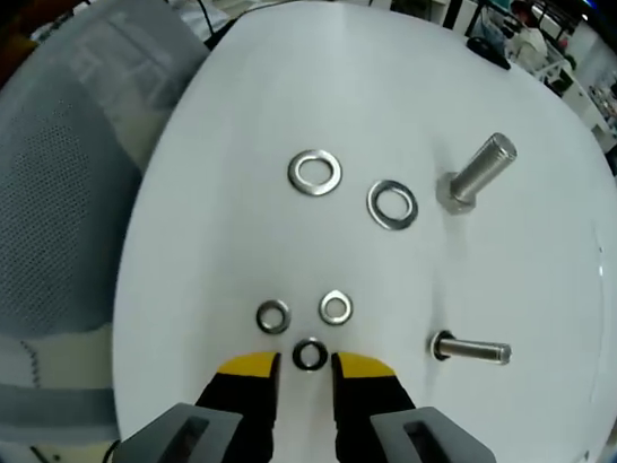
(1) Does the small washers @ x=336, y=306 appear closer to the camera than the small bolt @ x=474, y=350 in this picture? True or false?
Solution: false
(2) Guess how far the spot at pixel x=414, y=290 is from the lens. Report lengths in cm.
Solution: 13.1 centimetres
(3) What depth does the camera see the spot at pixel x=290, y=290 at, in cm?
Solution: 13.1 centimetres
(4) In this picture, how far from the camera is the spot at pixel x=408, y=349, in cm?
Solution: 11.9 centimetres
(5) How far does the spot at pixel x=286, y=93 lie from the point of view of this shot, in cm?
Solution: 18.8 centimetres
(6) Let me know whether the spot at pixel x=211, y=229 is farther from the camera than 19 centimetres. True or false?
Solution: false
